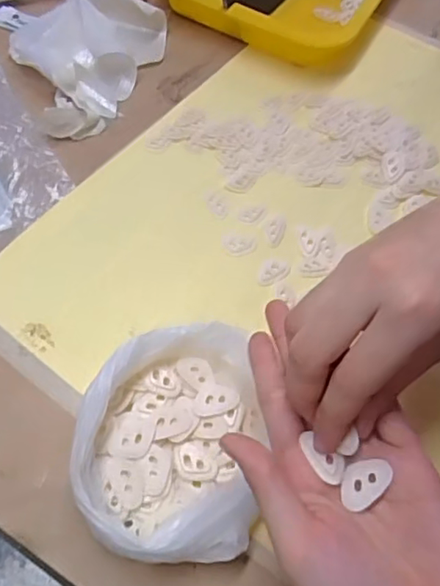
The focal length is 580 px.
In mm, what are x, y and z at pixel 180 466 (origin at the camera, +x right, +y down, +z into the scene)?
(-21, 90, 323)

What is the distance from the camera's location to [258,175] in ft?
1.407

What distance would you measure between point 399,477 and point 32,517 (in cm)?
18.4

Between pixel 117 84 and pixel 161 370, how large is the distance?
24.4cm

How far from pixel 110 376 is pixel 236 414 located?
7.4cm

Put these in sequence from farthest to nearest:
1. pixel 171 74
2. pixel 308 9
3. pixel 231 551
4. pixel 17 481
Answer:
pixel 308 9
pixel 171 74
pixel 17 481
pixel 231 551

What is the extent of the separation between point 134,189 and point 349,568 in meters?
0.268

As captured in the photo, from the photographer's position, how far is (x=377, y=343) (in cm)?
24.0

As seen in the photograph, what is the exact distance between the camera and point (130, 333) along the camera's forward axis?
365mm

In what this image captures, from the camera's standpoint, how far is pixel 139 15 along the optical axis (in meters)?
0.474

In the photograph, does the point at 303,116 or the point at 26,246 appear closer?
the point at 26,246

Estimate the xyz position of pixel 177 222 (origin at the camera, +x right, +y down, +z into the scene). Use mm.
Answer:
(-30, -50, 403)

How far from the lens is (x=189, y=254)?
0.392 metres

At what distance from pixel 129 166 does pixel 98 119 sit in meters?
0.051

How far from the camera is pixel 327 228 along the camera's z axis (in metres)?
0.411

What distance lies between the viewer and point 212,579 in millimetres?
309

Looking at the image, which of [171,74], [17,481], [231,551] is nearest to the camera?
[231,551]

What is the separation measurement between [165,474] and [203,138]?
0.248 meters

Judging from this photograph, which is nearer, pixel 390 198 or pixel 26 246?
pixel 26 246

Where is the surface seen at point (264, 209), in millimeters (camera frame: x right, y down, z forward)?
(32, -61, 413)

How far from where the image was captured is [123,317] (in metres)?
0.368

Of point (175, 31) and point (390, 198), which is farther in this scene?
point (175, 31)

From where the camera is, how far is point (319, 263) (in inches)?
15.72
